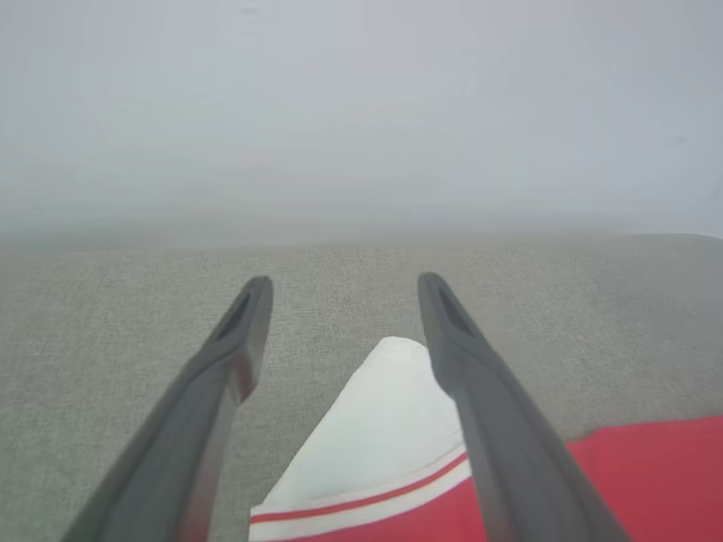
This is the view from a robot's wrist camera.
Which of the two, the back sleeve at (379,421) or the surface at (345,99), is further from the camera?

the surface at (345,99)

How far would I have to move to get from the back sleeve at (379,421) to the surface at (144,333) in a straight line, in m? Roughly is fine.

0.18 meters

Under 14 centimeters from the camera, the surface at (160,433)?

yes

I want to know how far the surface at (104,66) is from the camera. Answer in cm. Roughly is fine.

33 centimeters

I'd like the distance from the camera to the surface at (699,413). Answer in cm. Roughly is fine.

30 centimeters

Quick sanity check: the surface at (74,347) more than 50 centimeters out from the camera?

no

